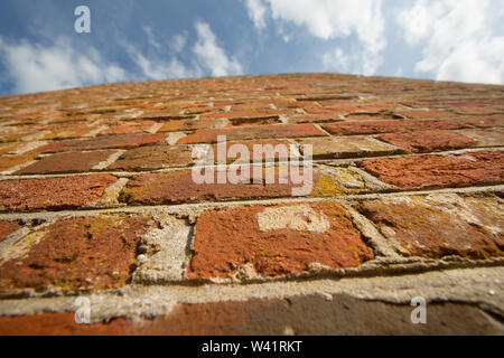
deeper of the red brick near <194, 190> and the orange brick near <274, 239> - the red brick
estimated 3D distance, the orange brick near <274, 239> to the red brick near <194, 190> - 8.7 cm
